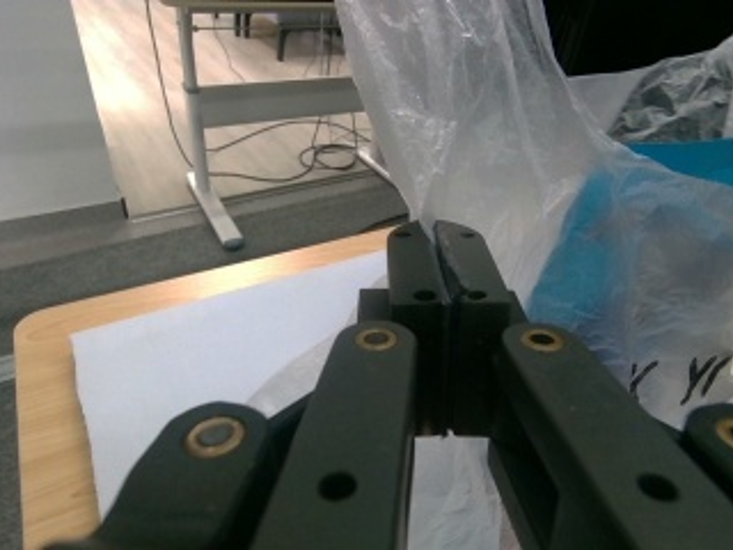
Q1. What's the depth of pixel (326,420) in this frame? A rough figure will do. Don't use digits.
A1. sixty-one millimetres

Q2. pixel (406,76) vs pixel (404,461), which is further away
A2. pixel (406,76)

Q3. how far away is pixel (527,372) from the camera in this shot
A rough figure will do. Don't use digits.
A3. sixty-nine millimetres

